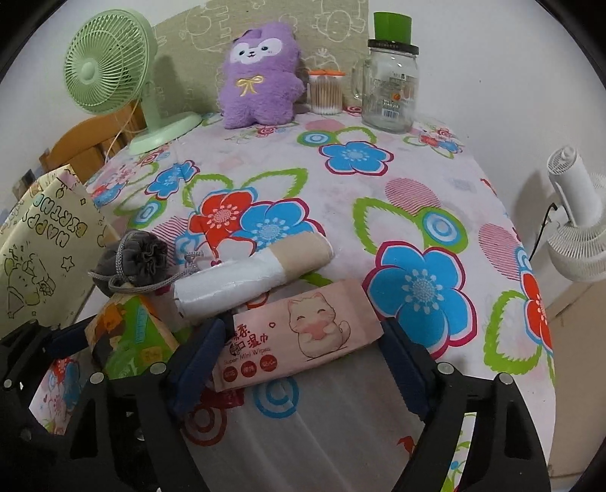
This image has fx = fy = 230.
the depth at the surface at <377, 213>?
approximately 175 mm
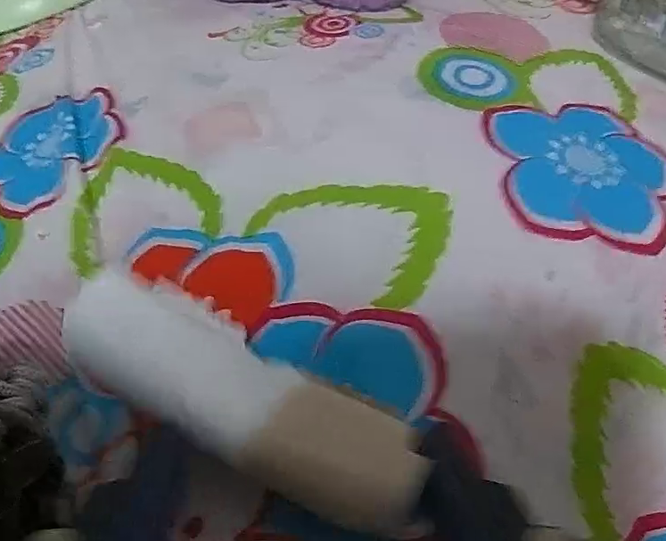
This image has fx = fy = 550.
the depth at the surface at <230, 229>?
approximately 172 mm
